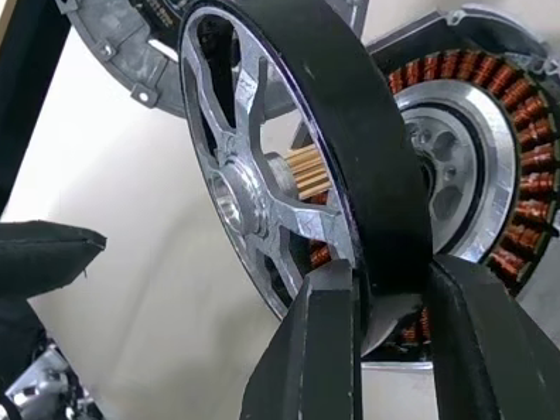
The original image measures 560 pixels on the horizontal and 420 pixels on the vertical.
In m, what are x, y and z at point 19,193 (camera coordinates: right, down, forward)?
(-0.255, -0.016, 0.567)

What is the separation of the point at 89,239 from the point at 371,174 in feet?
0.37

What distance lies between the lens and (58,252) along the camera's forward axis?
17.1 centimetres

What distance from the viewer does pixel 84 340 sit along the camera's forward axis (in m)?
0.35

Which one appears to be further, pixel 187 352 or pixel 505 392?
pixel 187 352

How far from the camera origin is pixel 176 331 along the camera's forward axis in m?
0.27

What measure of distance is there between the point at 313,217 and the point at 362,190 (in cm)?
3.3

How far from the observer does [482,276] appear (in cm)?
8.4

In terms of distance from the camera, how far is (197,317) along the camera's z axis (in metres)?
0.26

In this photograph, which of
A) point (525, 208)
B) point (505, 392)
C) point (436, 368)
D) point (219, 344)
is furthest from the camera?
point (219, 344)

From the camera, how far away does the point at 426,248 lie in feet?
0.29

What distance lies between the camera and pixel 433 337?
0.09 m

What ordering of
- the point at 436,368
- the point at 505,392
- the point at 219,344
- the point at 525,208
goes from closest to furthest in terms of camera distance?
the point at 505,392, the point at 436,368, the point at 525,208, the point at 219,344

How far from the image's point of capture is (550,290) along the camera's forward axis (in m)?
0.12

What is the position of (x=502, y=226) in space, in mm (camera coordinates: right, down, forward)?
(50, 4, 122)

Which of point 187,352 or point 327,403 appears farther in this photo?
point 187,352

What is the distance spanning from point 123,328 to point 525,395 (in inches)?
10.90

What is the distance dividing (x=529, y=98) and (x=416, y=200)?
6.0 cm

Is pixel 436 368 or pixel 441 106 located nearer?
pixel 436 368

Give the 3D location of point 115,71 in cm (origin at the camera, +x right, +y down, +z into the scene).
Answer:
(-4.9, -4.2, 17.2)

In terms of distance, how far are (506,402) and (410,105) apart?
0.344 ft

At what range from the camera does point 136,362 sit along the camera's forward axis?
0.29 m
